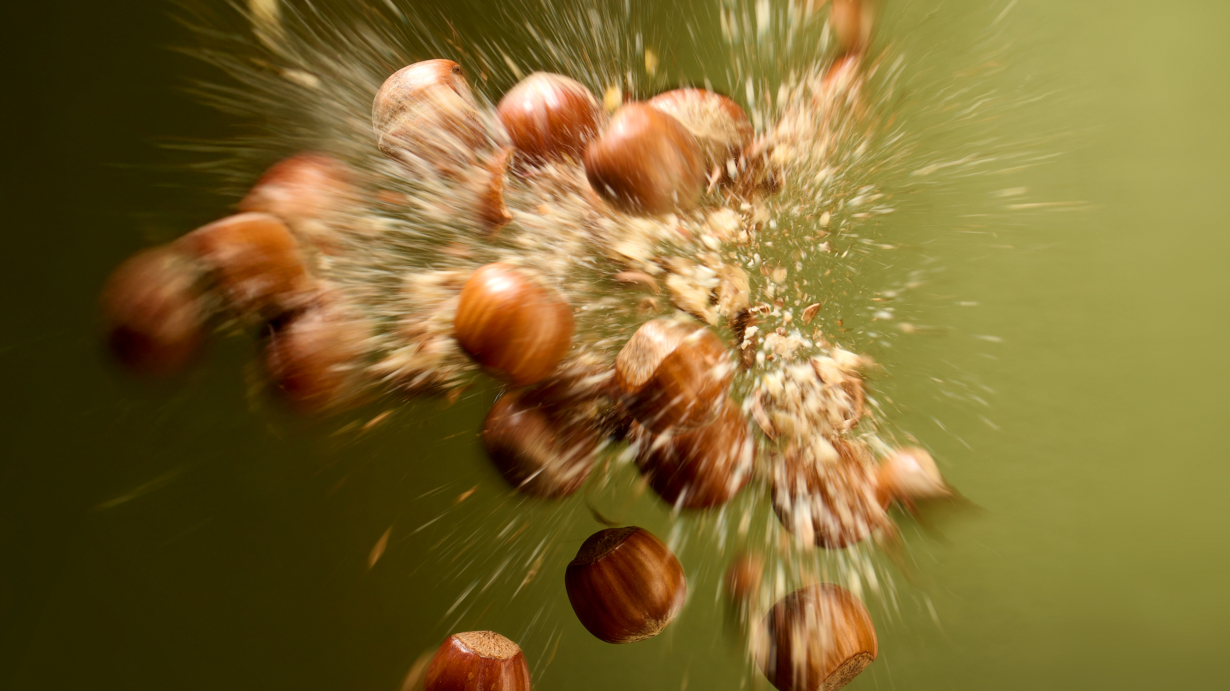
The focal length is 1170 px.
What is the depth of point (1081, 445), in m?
0.270
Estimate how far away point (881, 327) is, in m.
0.267
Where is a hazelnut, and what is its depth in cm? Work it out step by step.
Position in the image: (252, 264)
Edges: (201, 227), (304, 302)
Span in pixels = √((304 - 201)² + (302 - 227)²) = 127 px
Actual span ≈ 2.0 cm
Distance from the camera = focal length × actual span / span in pixels = 1170 × 2.0 / 127 = 18.4 cm
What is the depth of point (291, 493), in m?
0.267
